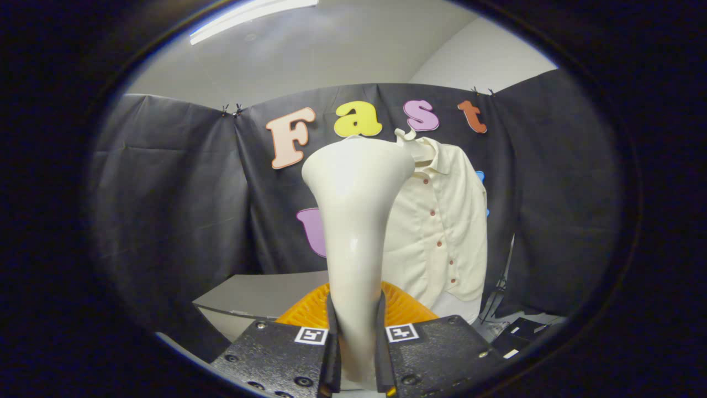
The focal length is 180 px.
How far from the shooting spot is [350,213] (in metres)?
0.110

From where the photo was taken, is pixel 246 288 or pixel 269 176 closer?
pixel 246 288

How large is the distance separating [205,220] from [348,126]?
80.3 centimetres

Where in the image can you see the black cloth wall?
[182,199]

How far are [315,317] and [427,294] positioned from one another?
465 mm

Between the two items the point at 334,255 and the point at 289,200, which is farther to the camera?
the point at 289,200

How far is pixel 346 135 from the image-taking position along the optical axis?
2.573ft

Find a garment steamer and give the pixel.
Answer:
[356,221]

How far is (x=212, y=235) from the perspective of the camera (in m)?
0.557

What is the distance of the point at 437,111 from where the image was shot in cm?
82.8

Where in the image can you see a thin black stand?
(500, 287)

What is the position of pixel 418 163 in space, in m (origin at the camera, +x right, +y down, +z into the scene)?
(0.174, -0.137, 0.478)

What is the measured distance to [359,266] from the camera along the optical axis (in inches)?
4.07

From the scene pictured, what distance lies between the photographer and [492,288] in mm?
813

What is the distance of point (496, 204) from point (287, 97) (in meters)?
1.348

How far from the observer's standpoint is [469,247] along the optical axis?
1.471 ft

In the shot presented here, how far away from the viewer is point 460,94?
2.784 ft

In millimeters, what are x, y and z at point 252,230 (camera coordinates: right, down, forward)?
(-482, 129, 726)

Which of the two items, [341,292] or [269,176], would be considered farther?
[269,176]

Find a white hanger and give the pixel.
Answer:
(411, 141)

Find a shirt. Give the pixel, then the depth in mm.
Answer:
(442, 232), 448 mm

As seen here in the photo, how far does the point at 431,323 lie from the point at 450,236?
446mm
